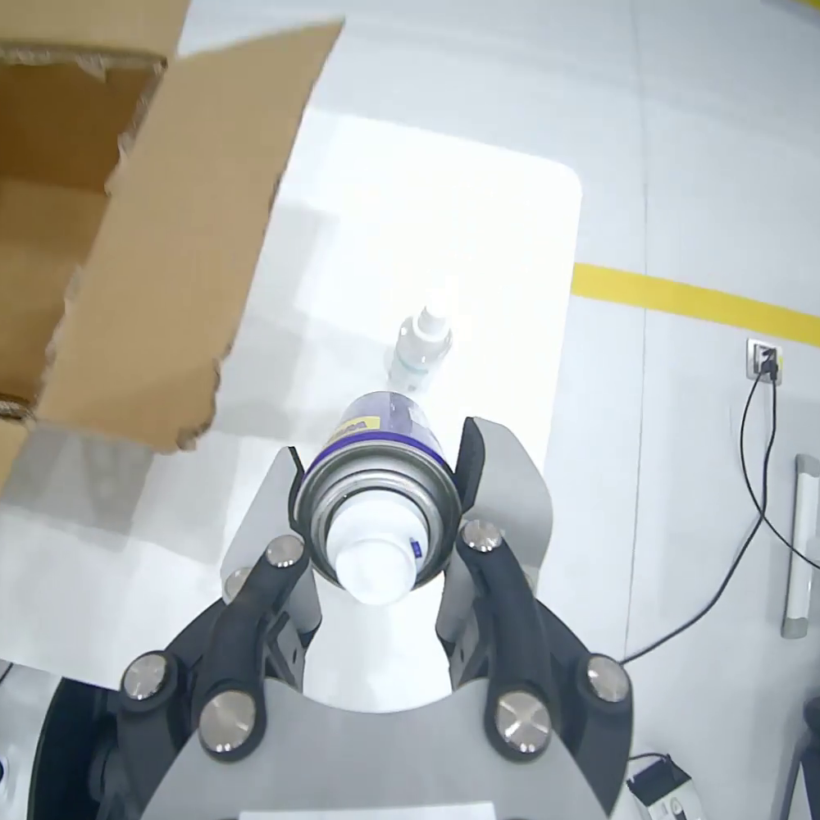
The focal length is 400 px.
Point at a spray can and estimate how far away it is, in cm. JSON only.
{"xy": [378, 503], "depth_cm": 9.1}
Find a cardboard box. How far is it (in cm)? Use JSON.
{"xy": [79, 190], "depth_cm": 36.7}
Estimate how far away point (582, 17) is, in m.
1.330
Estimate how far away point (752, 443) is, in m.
1.009
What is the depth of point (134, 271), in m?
0.201
